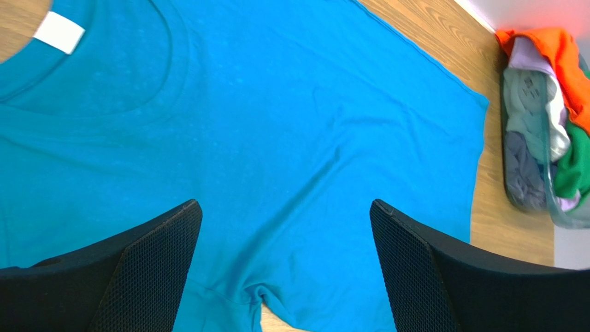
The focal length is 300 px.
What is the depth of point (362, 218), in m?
0.391
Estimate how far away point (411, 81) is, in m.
0.470
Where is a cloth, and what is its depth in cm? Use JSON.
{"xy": [267, 109], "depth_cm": 33.7}
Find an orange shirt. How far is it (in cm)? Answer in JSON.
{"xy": [554, 42], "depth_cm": 53.2}
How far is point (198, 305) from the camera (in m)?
0.279
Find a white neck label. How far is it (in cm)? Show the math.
Position in the image: (58, 32)
Opposite edges: (52, 46), (66, 18)
Apparent size = √((66 − 52)² + (46 − 18)²) = 31 px
Physical size ≈ 2.7 cm
Distance = focal length × physical size / apparent size = 300 × 2.7 / 31 = 26.1 cm
